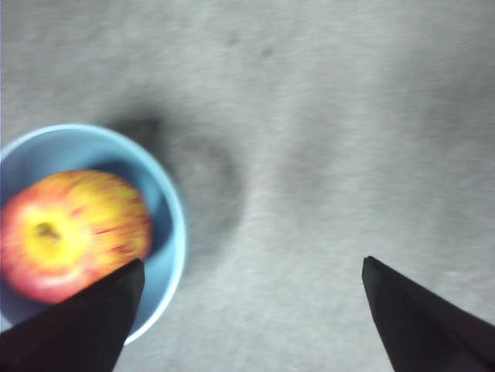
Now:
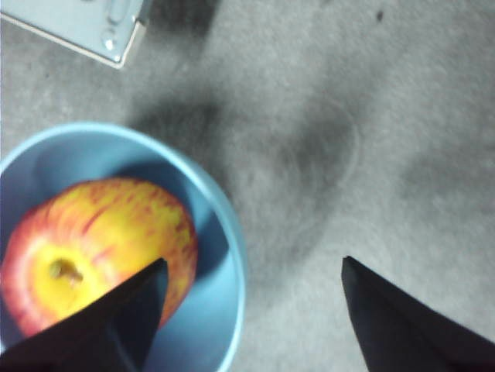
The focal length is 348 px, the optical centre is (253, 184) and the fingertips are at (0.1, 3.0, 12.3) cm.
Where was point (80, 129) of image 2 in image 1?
[63, 129]
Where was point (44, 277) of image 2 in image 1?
[31, 236]
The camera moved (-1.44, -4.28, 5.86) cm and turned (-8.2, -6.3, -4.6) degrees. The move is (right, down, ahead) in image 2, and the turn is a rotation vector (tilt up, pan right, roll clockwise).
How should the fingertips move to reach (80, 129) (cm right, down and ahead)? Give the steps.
Match in image 1: (63, 129)
Lens distortion: small
With the camera's turn undone = (63, 129) rotated by (8.2, 6.3, 4.6) degrees = (111, 67)
Parallax in y = 67 - 129 = -62 px
Pixels from centre = 67 - 184 = -117 px
Depth = (focal length * move down - pixels from centre * move ahead) / parallax = (348 * (-4.28) - (-117) * 5.86) / (-62) = (-1489.44 - (-685.62)) / (-62) = -803.82 / (-62) = 13.0 cm
Right of the camera = (x - centre x) * depth / focal length = (80 - 253) * 13.0 / 348 = -6.5 cm
Down from the camera = (y - centre y) * depth / focal length = (129 - 184) * 13.0 / 348 = -2.1 cm
From the fingertips = (right, down, depth) - fingertips = (-6.5, -2.1, 13.0) - (0.1, 3.0, 12.3) = (-6.6, -5.1, 0.7) cm
Between the fingers? no
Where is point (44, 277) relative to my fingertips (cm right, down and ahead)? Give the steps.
Match in image 1: (31, 236)
Lens distortion: small
With the camera's turn undone = (31, 236) rotated by (8.2, 6.3, 4.6) degrees = (82, 169)
Parallax in y = 169 - 277 = -108 px
Pixels from centre = 169 - 184 = -15 px
Depth = (focal length * move down - pixels from centre * move ahead) / parallax = (348 * (-4.28) - (-15) * 5.86) / (-108) = (-1489.44 - (-87.9)) / (-108) = -1401.54 / (-108) = 13.0 cm
Right of the camera = (x - centre x) * depth / focal length = (44 - 253) * 13.0 / 348 = -7.8 cm
Down from the camera = (y - centre y) * depth / focal length = (277 - 184) * 13.0 / 348 = 3.5 cm
From the fingertips = (right, down, depth) - fingertips = (-7.8, 3.5, 13.0) - (0.1, 3.0, 12.3) = (-7.9, 0.5, 0.7) cm
Between the fingers? no
